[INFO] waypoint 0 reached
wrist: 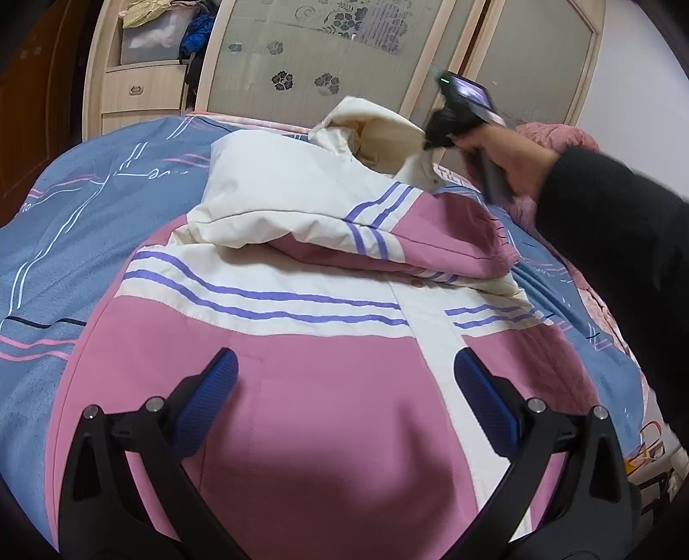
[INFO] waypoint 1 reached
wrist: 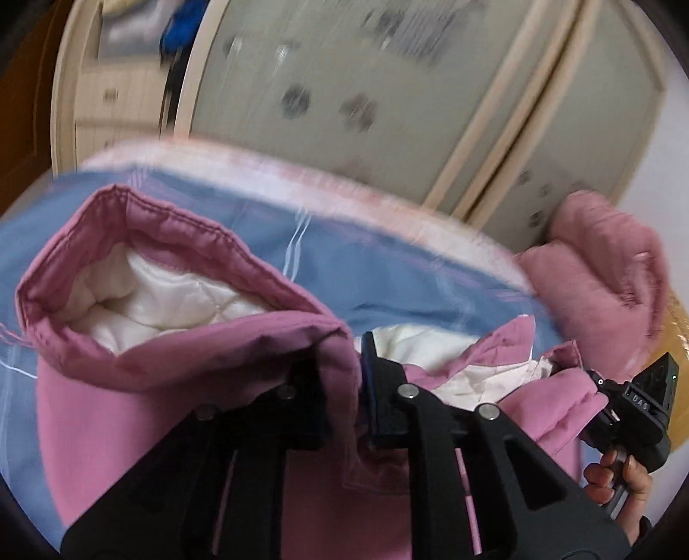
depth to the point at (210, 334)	0.085 m
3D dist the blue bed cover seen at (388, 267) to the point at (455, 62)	0.606 m
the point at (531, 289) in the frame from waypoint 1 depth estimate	0.714 m
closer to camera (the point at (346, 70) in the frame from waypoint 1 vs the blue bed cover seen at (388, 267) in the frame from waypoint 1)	the blue bed cover seen at (388, 267) in the frame from waypoint 1
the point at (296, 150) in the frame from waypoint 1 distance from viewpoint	0.660 m
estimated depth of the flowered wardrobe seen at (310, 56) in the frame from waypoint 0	0.702 m
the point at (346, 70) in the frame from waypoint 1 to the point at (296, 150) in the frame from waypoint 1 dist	0.260 m
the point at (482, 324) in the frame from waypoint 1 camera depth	0.451 m
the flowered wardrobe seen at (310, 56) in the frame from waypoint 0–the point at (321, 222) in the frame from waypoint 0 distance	0.886 m
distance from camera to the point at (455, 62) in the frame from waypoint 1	0.496 m
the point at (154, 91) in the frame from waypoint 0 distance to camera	0.650 m
